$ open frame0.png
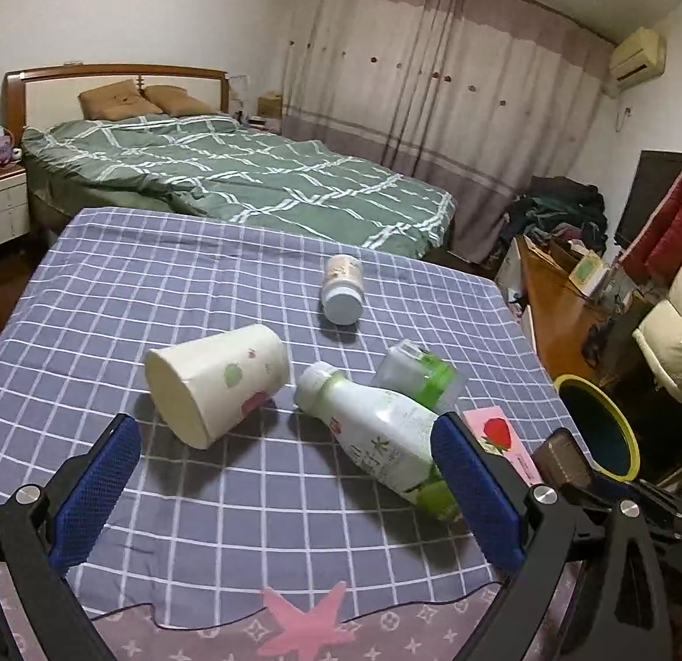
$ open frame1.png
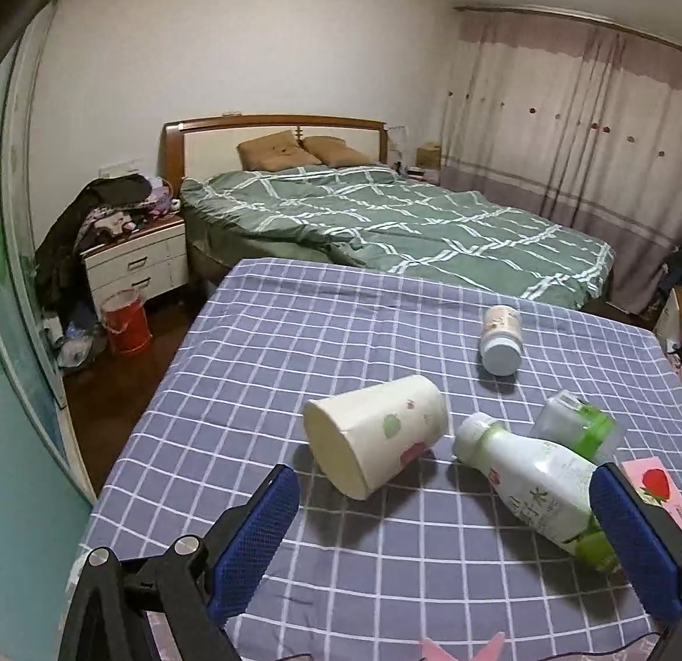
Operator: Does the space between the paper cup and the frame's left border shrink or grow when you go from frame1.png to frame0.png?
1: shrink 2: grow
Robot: 1
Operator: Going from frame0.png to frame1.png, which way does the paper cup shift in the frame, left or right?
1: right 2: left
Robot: 1
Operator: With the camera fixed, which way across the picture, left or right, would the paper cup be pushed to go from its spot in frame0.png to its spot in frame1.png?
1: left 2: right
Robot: 2
